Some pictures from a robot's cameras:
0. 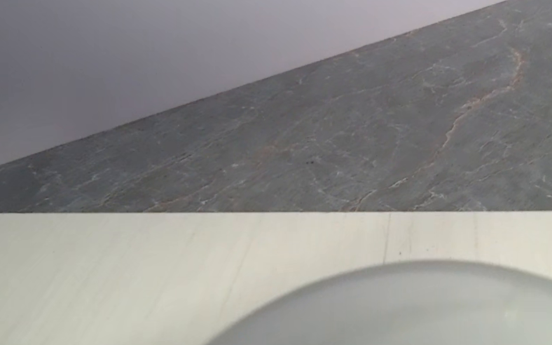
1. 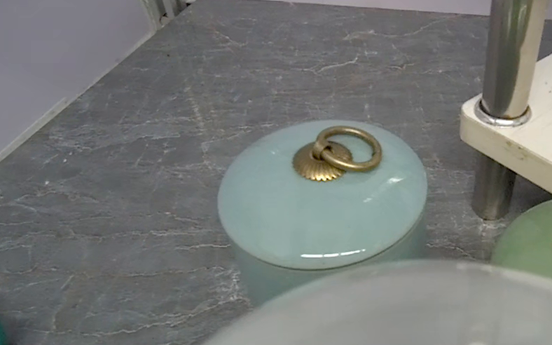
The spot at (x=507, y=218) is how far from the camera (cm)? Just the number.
26.7

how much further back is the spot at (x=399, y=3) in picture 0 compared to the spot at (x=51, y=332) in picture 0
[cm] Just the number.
33.0

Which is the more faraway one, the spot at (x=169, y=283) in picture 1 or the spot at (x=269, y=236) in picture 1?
spot at (x=169, y=283) in picture 1

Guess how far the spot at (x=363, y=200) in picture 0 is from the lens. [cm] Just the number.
30.4

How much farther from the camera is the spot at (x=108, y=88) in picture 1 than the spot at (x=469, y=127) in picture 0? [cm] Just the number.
12.6

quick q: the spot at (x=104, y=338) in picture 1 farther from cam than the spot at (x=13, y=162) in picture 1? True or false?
False.

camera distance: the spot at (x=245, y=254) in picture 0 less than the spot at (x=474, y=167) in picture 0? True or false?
True.

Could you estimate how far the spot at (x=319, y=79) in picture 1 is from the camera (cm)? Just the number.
43.4

